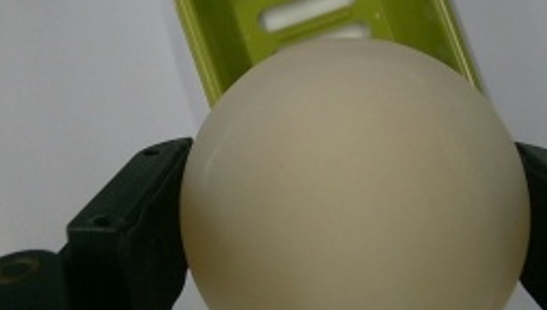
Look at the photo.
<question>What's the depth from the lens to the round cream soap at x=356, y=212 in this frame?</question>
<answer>7.5 centimetres.</answer>
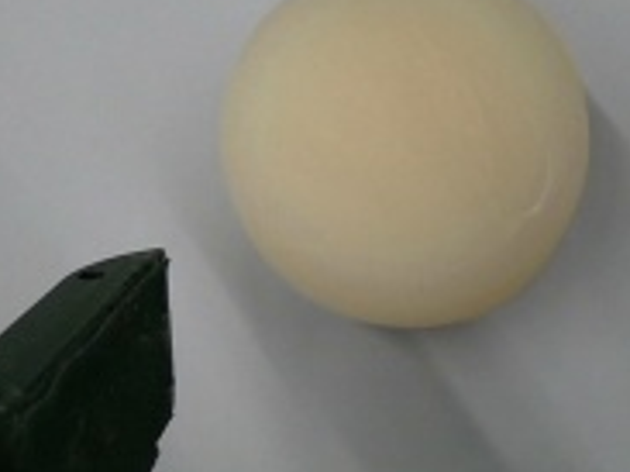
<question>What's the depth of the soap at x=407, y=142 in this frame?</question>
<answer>12.2 centimetres.</answer>
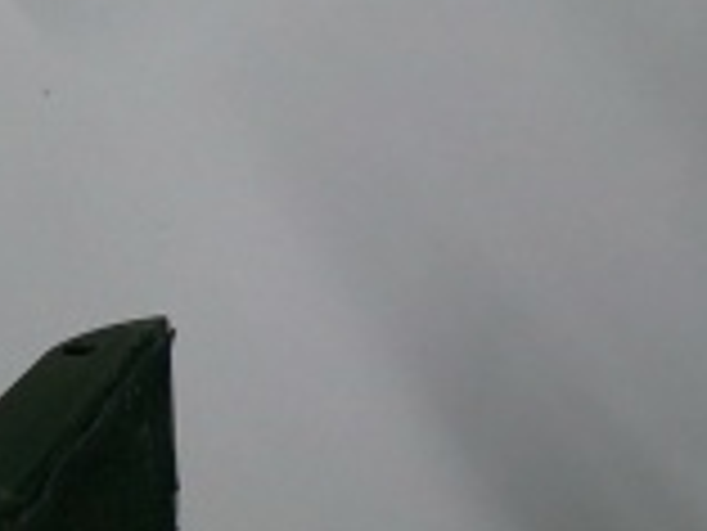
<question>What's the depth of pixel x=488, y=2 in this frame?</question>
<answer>19.1 centimetres.</answer>
